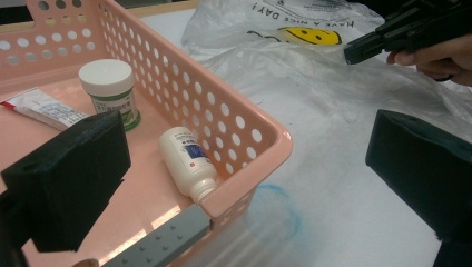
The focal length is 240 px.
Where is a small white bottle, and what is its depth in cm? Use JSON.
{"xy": [186, 161], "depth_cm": 17.4}
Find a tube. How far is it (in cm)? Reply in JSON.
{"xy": [45, 109], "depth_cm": 21.4}
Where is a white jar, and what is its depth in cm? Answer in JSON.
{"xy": [108, 88], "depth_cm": 18.9}
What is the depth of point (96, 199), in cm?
6.8
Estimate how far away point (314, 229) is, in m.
0.185
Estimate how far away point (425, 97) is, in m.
0.327
